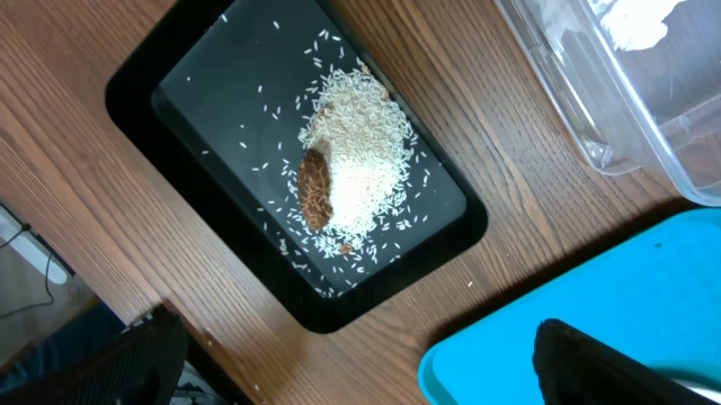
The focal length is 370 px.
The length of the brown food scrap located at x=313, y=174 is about 2.7 inches.
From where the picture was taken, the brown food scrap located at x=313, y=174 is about 11.4 inches away.
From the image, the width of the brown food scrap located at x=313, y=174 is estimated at 1.0 inches.
